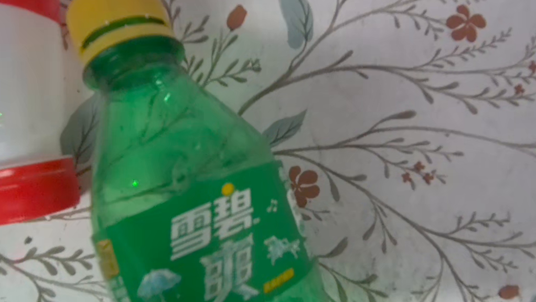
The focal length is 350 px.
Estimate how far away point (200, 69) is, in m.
0.142
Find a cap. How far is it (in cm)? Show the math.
Location: (25, 193)
Edge pixels: (22, 166), (31, 219)
Size in the image = √((31 - 22)² + (219 - 166)²) = 54 px
Physical size ≈ 1.7 cm
Depth = focal length · physical size / size in the image = 350 · 1.7 / 54 = 11.0 cm
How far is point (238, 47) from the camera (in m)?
0.142
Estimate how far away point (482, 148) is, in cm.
14.3
